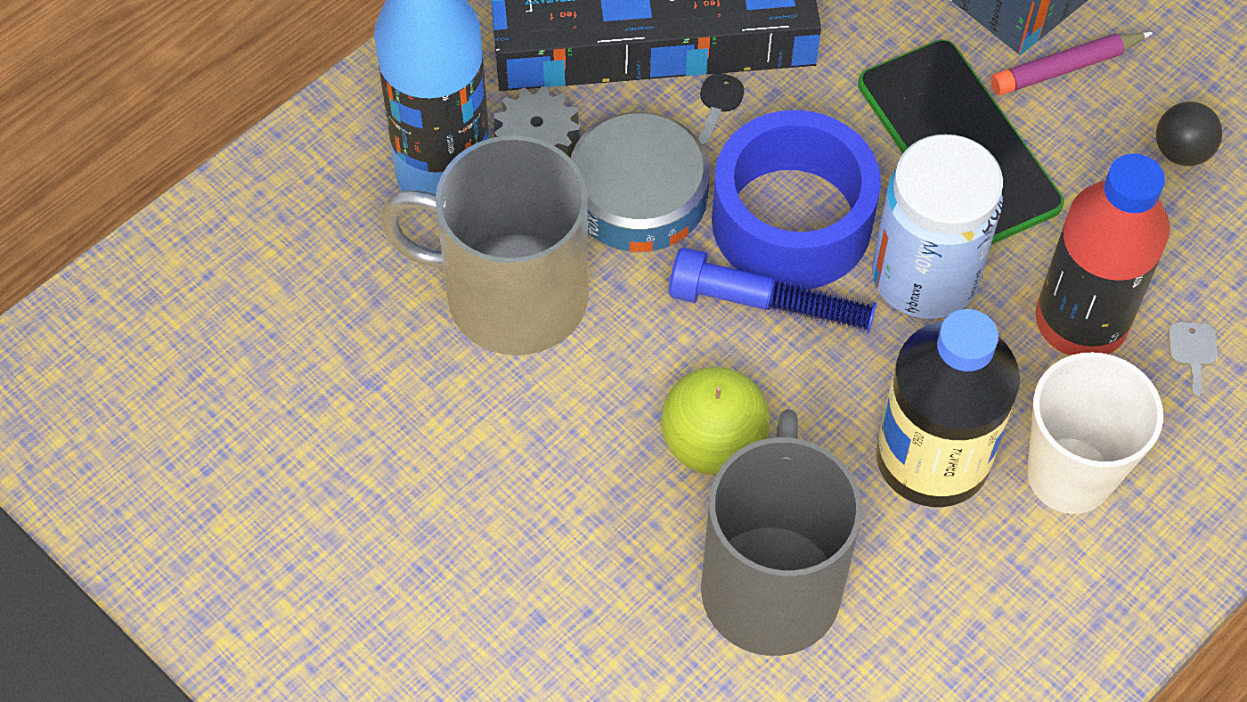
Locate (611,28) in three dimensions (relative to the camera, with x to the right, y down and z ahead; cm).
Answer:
(-0.7, -20.0, 134.3)

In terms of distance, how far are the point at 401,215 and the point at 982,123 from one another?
1.204ft

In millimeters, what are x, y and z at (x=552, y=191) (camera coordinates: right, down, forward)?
(-41, -93, 1258)

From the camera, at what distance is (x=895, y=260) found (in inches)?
49.12

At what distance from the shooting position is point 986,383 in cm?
113.6

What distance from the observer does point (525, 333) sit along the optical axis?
4.114ft

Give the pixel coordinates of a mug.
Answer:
[778,528]

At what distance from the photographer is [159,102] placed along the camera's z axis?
7.928 feet

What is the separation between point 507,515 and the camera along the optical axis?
1225mm

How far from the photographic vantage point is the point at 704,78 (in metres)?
1.375

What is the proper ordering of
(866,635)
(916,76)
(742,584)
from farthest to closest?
(916,76) → (866,635) → (742,584)

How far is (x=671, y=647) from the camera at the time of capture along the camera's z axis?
1.187m

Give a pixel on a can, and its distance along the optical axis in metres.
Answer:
(642, 181), 1.294 metres

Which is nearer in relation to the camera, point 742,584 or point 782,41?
point 742,584

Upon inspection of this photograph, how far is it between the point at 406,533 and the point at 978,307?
0.367m

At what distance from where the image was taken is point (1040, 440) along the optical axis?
117.1 centimetres

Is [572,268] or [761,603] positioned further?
[572,268]

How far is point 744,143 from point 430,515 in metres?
0.291

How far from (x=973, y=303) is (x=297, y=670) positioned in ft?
1.486
